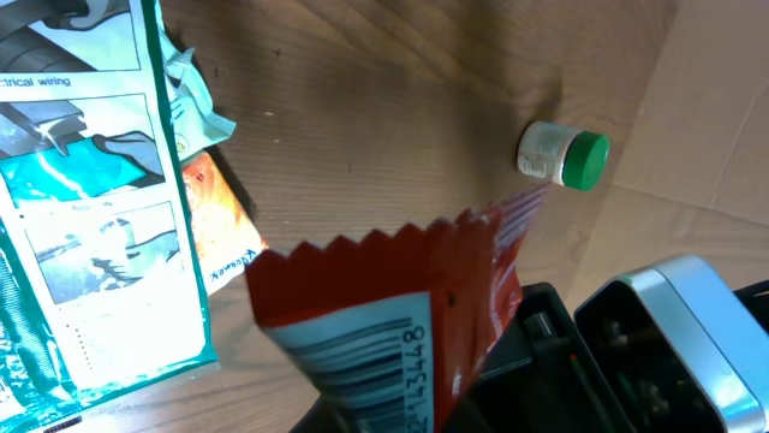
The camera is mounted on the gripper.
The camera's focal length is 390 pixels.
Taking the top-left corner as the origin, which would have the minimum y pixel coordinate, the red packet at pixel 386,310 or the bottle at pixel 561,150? the bottle
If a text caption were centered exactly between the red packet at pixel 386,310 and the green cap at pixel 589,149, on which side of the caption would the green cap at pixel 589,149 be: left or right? right
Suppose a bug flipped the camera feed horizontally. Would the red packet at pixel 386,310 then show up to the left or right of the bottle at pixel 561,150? right
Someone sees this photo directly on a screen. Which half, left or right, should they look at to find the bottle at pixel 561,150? right
